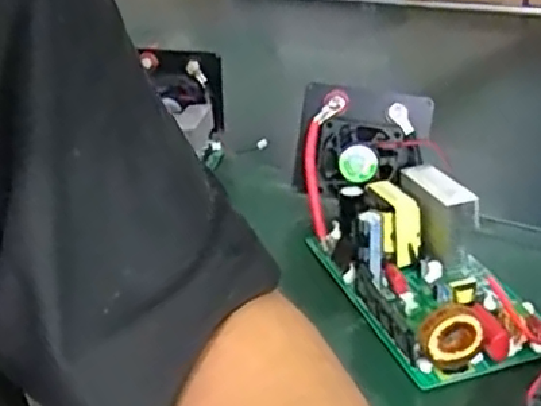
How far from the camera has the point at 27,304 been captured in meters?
0.245

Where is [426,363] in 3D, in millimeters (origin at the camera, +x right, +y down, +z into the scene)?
(85, 88, 418)

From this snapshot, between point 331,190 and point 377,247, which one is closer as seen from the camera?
point 377,247

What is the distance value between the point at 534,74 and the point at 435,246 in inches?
39.62

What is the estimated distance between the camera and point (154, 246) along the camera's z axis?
27.8 centimetres

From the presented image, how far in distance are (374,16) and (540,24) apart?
1.157ft

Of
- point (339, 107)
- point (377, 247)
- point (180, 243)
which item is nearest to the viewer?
point (180, 243)

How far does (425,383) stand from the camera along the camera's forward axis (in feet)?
1.381

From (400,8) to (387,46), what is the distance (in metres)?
0.078

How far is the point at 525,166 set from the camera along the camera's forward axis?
1447mm

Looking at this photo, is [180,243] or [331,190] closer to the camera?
[180,243]

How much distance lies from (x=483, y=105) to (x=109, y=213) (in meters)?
1.310

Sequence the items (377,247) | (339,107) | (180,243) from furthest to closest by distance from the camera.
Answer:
(339,107) → (377,247) → (180,243)

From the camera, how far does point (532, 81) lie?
1418 millimetres

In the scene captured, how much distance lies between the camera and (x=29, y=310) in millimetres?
246

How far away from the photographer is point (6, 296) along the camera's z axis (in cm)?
24.9

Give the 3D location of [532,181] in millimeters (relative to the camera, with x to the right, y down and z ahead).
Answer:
(489, -40, 1442)

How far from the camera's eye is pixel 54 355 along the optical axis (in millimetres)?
247

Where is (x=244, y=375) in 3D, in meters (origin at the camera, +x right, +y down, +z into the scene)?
(-0.009, 0.062, 0.273)

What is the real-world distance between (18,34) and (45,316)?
0.088 m

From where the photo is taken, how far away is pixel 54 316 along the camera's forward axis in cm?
24.3

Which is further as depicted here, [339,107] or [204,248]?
[339,107]

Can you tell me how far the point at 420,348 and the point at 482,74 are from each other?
114.4 centimetres
